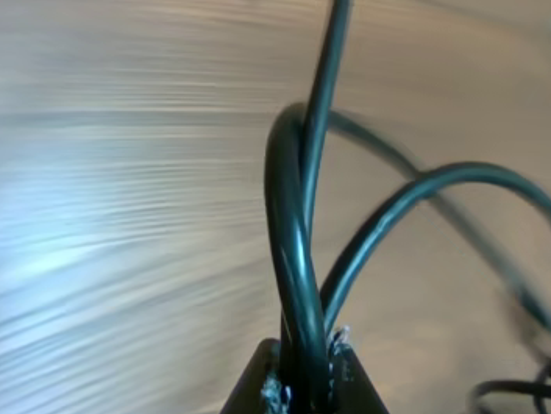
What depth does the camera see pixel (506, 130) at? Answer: 0.710 m.
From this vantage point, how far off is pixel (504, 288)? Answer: 0.619 m.
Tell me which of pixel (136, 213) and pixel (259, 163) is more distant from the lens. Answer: Pixel (259, 163).
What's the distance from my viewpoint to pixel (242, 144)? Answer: 0.433 m.
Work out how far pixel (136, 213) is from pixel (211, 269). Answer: 0.070 m.
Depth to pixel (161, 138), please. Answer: 0.390 m.
